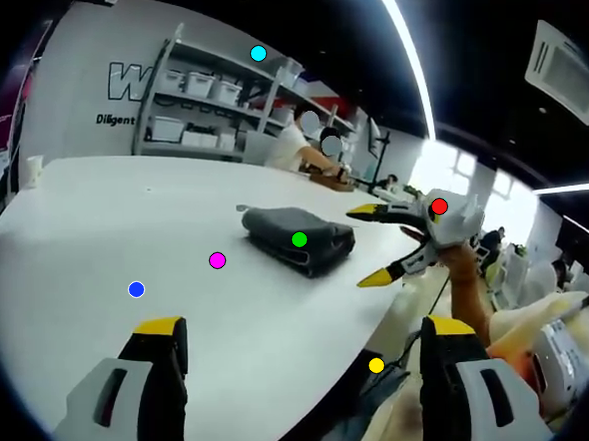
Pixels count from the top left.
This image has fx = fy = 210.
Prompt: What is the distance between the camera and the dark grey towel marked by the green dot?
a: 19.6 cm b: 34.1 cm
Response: b

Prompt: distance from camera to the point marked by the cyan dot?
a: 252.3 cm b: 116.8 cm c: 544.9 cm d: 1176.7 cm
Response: a

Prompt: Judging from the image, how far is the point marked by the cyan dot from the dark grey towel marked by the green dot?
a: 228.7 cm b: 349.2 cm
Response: b

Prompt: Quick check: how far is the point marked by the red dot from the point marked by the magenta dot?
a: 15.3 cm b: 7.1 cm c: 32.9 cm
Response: c

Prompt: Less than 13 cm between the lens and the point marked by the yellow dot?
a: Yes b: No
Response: b

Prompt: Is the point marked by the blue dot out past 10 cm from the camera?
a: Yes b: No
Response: a

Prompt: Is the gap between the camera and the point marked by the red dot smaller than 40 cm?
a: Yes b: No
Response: a

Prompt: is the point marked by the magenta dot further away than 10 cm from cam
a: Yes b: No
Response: a

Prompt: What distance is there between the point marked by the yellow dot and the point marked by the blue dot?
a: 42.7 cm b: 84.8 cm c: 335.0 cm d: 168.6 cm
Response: a

